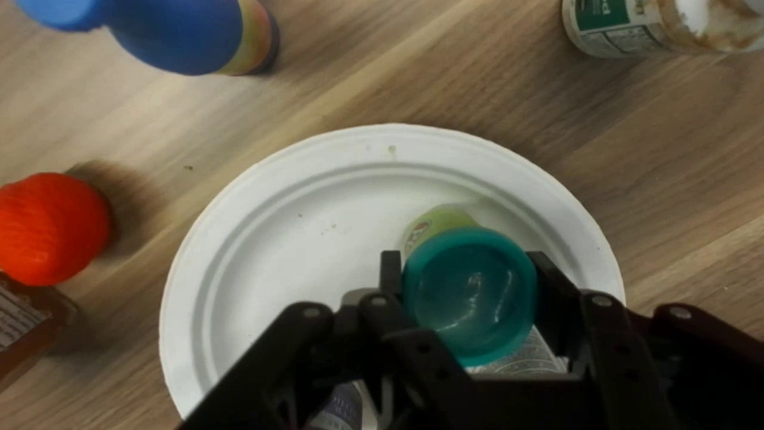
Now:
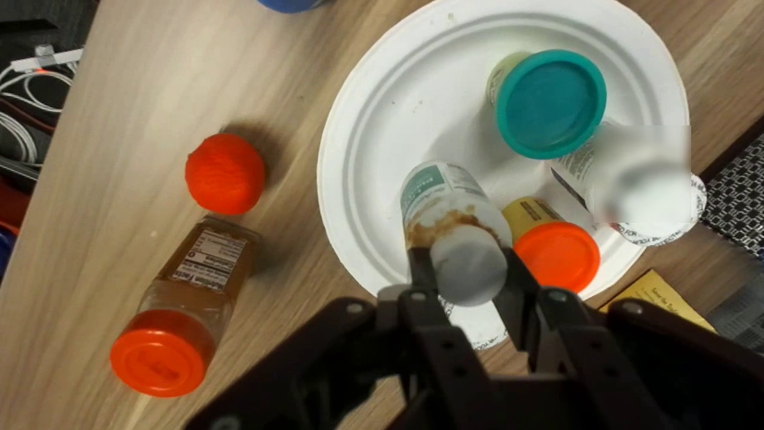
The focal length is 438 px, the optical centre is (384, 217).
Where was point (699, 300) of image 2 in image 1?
out of view
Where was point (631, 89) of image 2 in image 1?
hidden
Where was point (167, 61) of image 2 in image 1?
[33, 63]
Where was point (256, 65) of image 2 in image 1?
[146, 111]
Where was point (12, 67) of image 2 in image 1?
out of view
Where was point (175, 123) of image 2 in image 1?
[15, 138]
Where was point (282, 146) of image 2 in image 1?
[147, 214]
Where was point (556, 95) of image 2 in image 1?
[480, 292]
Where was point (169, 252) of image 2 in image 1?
out of view
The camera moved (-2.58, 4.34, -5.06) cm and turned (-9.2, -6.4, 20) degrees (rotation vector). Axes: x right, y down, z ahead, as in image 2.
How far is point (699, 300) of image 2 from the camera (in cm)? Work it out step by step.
Same point in image 1: out of view, so can't triangulate
Estimated depth: about 33.3 cm
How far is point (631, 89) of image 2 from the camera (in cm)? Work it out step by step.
Same point in image 1: hidden, so can't triangulate
Estimated depth: about 24.9 cm
